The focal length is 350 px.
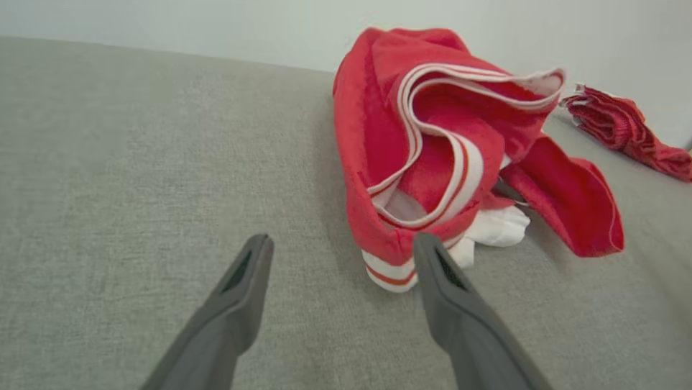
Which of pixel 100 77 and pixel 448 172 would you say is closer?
pixel 448 172

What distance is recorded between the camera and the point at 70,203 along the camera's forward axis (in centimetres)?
17.1

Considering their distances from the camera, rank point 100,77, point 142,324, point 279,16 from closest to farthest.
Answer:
point 142,324, point 100,77, point 279,16

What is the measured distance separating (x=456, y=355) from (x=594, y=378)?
16.9 cm

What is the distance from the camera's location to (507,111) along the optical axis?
19.5cm

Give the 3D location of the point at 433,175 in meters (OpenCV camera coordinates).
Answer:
(0.042, -0.009, 0.174)

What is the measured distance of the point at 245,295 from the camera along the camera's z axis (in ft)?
0.26

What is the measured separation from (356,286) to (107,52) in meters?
0.33

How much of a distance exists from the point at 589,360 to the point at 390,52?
21.4cm

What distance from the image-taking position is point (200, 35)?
0.54m

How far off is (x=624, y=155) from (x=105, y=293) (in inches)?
22.96

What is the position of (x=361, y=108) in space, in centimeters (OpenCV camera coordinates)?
(0.9, -5.3, 21.9)

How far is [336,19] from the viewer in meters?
0.59

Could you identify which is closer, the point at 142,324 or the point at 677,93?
the point at 142,324

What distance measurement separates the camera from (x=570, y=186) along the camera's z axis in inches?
9.23

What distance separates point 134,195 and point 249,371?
0.370ft

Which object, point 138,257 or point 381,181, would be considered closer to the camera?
point 138,257

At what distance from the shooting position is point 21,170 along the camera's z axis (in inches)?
7.07

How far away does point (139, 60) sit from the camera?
0.32m

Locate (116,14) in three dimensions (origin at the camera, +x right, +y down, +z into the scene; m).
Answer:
(-0.331, -0.260, 0.484)

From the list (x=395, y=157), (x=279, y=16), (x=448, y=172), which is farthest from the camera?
(x=279, y=16)

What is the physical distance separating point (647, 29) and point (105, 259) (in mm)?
1112

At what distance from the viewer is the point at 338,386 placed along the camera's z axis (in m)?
0.15
